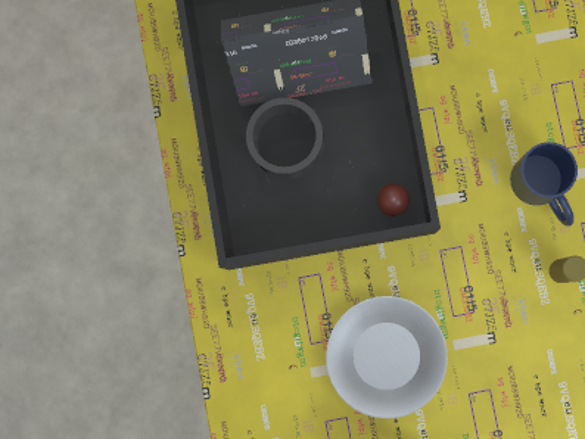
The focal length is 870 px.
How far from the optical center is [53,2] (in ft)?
6.910

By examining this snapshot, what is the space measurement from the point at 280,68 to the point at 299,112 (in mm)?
64

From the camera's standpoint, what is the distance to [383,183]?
107.7 cm

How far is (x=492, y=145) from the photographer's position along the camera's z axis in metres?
1.072

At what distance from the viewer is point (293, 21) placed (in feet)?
3.306

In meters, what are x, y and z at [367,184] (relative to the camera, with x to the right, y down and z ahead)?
(0.094, -0.043, 1.078)

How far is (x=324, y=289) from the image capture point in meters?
1.074

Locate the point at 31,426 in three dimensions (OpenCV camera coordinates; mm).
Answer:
(-587, 468, 2014)

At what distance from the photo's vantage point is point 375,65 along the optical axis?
42.99 inches

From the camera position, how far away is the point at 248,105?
3.613ft

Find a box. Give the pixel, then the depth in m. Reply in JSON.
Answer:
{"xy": [296, 50], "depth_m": 1.024}

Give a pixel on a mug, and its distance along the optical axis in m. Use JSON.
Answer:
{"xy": [545, 177], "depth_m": 1.059}

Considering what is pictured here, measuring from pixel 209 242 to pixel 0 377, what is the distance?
1142 millimetres

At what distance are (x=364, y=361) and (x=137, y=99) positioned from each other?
1193 millimetres

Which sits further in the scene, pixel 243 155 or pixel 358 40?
pixel 243 155

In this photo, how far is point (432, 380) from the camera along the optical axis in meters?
1.036

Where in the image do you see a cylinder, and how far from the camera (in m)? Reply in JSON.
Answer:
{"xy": [569, 270], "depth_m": 0.972}

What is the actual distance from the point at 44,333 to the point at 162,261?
31.3cm
